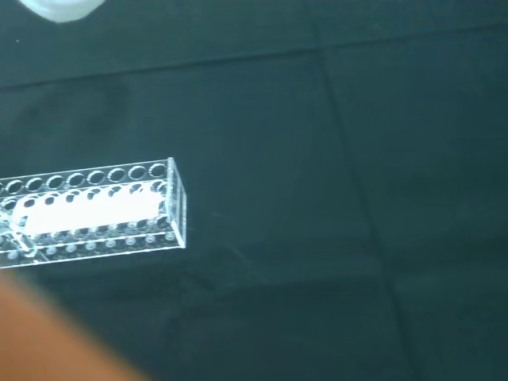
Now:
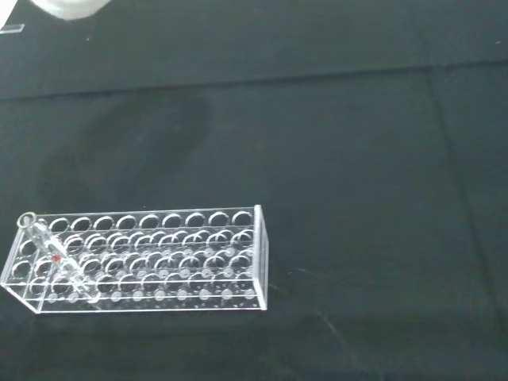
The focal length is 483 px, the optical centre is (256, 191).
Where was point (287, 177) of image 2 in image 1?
[201, 143]
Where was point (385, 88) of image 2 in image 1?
[283, 67]
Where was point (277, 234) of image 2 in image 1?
[193, 188]
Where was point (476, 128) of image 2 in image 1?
[356, 94]
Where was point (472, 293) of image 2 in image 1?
[351, 217]
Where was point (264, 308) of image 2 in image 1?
[183, 246]
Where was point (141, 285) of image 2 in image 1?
[74, 238]
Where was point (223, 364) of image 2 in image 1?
[148, 292]
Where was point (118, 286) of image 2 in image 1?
[53, 241]
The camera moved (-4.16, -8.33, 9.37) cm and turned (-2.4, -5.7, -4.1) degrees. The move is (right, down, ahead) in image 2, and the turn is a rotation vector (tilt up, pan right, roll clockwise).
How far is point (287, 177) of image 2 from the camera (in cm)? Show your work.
Same point in image 1: (201, 143)
Lens distortion: small
Without the rotation = (201, 143) rotated by (2.4, 5.7, 4.1) degrees = (253, 121)
Disparity in y = 121 - 177 = -56 px
Pixels from centre = 121 - 191 = -70 px
Depth = (focal length * move down - pixels from centre * move ahead) / disparity = (483 * (-8.33) - (-70) * 9.37) / (-56) = (-4023.39 - (-655.9)) / (-56) = -3367.49 / (-56) = 60.1 cm
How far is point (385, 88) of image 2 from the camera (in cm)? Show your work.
Same point in image 1: (283, 67)
Lens distortion: small
Without the rotation = (283, 67) rotated by (2.4, 5.7, 4.1) degrees = (342, 48)
Disparity in x = 342 - 385 = -43 px
Pixels from centre = 342 - 256 = 86 px
Depth = (focal length * move right - pixels from centre * move ahead) / disparity = (483 * (-4.16) - 86 * 9.37) / (-43) = (-2009.28 - 805.82) / (-43) = -2815.1 / (-43) = 65.5 cm
